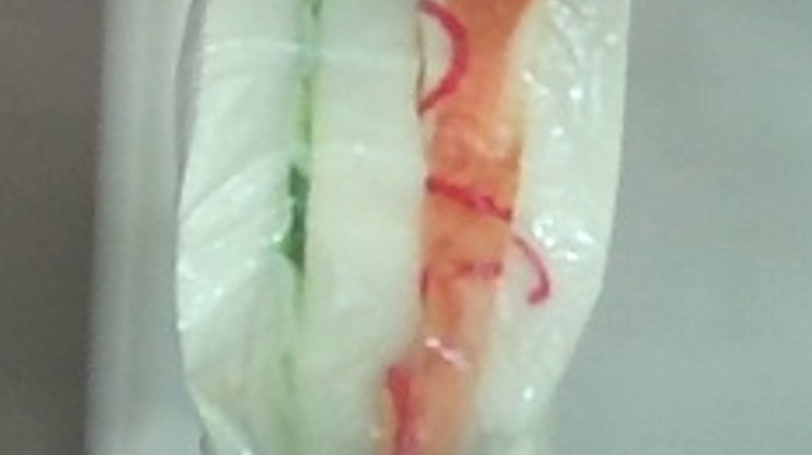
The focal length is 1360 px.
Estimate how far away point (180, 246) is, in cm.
12.3
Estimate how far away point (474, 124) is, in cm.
12.4
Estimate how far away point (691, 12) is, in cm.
25.7
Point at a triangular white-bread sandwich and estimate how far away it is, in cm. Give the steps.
Position in the image: (407, 61)
Edge pixels: (179, 255), (599, 272)
Size in pixels = sqrt((599 - 179)^2 + (272 - 255)^2) = 420 px
True size: about 3.8 cm
Depth = focal length * true size / size in pixels = 1360 * 3.8 / 420 = 12.3 cm
